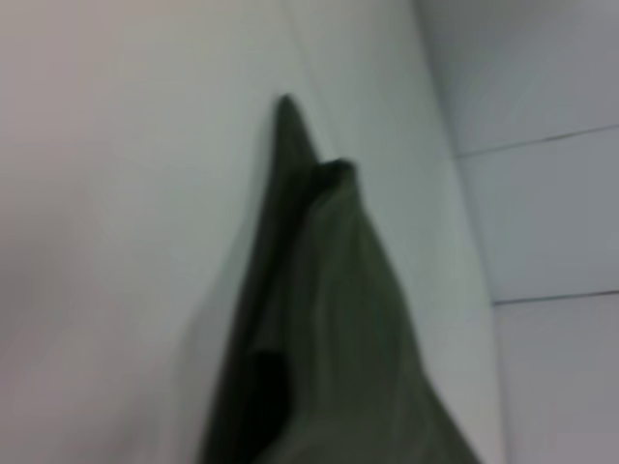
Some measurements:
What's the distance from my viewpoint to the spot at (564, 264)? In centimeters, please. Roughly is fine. Depth: 116 cm.
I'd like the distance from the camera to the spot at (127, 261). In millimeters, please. About 184 mm from the camera.
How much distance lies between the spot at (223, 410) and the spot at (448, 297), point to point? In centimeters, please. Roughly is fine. It comes to 57 cm.
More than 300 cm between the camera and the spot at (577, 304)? no
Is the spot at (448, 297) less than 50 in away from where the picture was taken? yes
